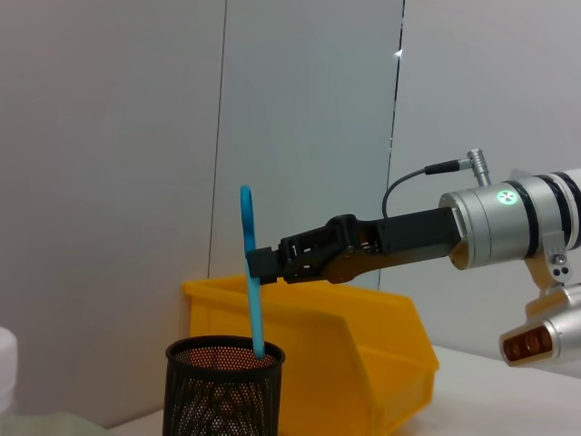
- the spot at (349, 125) depth value: 77.4 centimetres
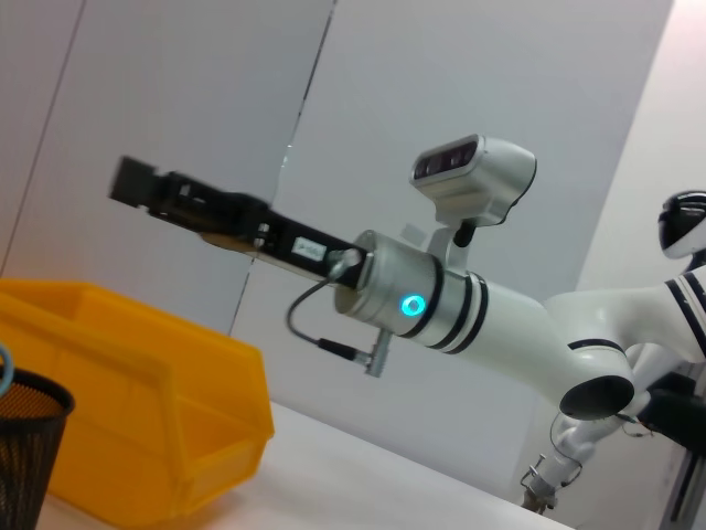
- the trash can at (134, 420) depth value: 44.2 centimetres
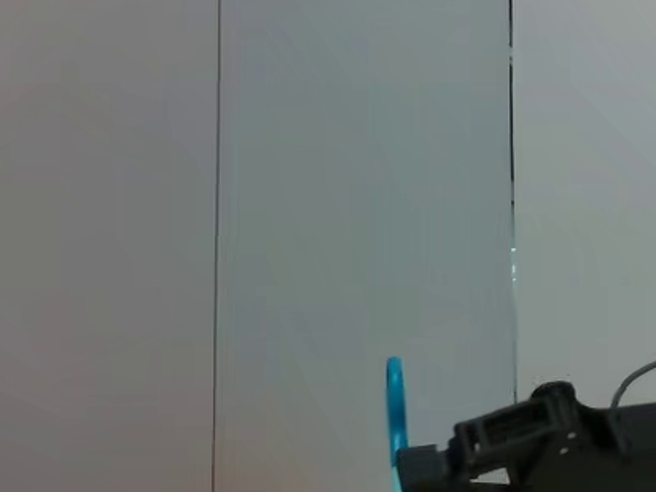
- the spot at (344, 136) depth value: 70.3 centimetres
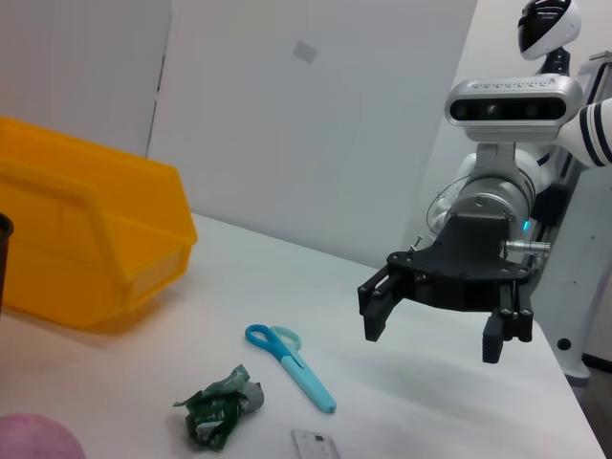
- the scissors at (286, 358) depth value: 48.2 centimetres
